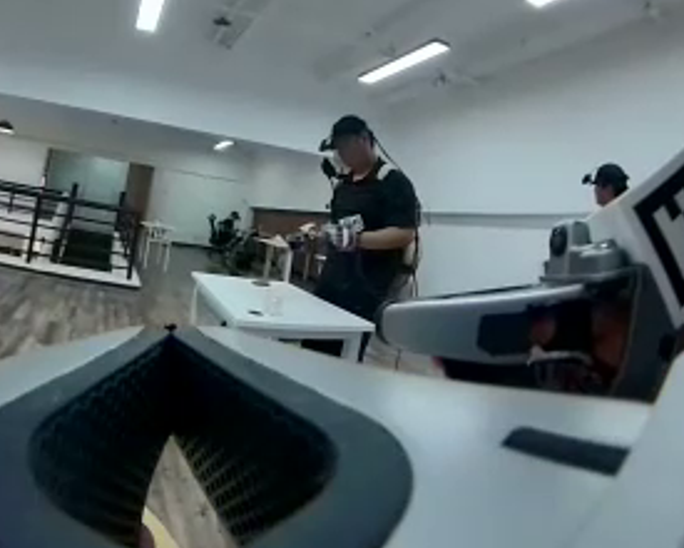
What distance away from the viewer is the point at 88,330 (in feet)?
8.516

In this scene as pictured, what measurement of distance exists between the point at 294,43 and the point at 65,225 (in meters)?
4.012

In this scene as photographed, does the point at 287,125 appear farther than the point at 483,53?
Yes

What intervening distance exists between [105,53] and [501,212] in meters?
5.306

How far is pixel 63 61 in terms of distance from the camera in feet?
10.359

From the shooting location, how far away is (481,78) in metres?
4.902

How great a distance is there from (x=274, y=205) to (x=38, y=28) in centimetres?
439.0

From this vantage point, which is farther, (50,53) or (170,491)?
(50,53)

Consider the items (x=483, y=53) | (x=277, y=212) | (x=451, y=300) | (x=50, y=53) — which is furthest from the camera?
(x=277, y=212)

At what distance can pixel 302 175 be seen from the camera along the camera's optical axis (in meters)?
6.126

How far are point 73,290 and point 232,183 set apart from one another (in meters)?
2.956

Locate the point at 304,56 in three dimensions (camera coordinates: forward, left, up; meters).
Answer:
(4.750, 0.327, 2.947)

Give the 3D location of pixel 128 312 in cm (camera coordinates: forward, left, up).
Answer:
(333.0, 197.3, -47.7)

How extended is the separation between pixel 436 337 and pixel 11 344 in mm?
2696

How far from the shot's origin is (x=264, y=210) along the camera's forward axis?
5908mm

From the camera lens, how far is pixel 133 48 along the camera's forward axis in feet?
11.919

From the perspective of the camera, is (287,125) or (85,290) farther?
(287,125)

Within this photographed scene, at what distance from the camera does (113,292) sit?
376.5 centimetres

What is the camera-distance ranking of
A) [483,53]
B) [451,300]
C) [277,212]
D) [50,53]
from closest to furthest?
[451,300] < [50,53] < [483,53] < [277,212]

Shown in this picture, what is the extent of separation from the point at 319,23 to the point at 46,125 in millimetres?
4065

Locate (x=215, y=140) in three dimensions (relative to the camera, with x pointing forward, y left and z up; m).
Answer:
(5.219, 1.805, 1.957)

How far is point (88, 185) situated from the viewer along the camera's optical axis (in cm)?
433.7

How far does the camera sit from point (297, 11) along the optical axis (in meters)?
3.651
